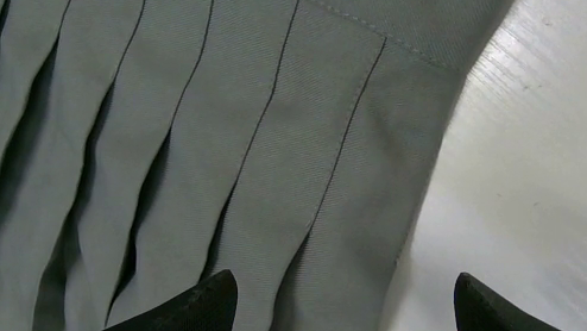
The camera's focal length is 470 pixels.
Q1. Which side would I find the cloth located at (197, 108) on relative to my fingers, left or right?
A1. left

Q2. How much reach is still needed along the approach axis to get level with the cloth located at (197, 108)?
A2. around 10.4 centimeters

